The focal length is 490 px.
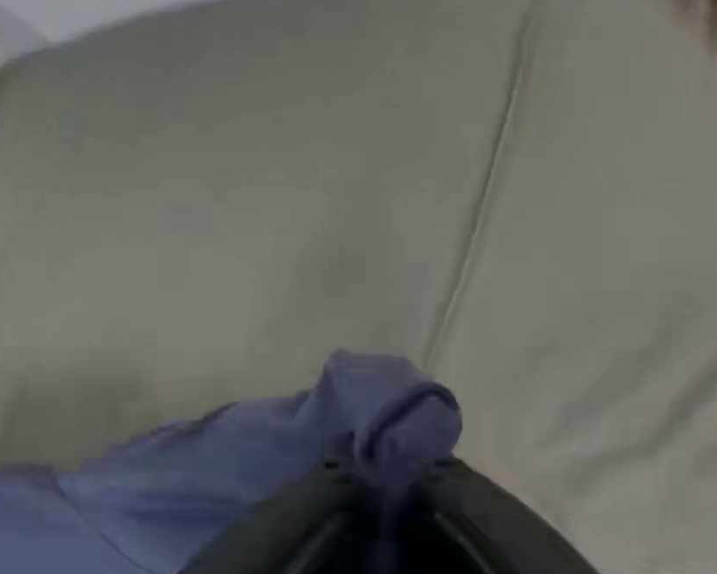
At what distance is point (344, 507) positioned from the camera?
8.7 centimetres

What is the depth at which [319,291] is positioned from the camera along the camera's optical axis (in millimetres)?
375

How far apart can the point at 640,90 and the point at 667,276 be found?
0.233m

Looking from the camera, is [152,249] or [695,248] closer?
[695,248]

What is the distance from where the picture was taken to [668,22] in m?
0.490

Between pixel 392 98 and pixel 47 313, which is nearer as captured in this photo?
pixel 47 313

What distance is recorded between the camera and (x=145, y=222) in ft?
1.502

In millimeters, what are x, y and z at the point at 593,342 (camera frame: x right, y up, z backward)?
(158, -40, -309)

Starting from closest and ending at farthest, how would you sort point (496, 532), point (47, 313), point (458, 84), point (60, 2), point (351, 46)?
point (496, 532)
point (47, 313)
point (458, 84)
point (351, 46)
point (60, 2)

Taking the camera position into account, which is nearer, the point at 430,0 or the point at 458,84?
the point at 458,84

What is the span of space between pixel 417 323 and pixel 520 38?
38.6 cm

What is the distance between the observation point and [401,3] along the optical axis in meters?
0.603

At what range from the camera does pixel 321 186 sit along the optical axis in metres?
0.434

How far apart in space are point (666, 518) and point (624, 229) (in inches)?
8.57

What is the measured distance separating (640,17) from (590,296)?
44.1 centimetres

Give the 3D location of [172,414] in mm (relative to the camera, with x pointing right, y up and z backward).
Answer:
(-137, -96, -343)

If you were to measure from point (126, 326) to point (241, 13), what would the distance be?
552 mm

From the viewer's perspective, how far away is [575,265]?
1.120 ft

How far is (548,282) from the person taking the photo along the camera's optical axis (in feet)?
1.114

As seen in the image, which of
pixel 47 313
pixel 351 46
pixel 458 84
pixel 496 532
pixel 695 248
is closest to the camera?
pixel 496 532

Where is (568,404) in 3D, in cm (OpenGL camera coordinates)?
(13.3, -7.8, -29.2)

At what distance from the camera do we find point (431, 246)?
1.234 ft

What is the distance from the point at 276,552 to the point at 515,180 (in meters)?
0.378
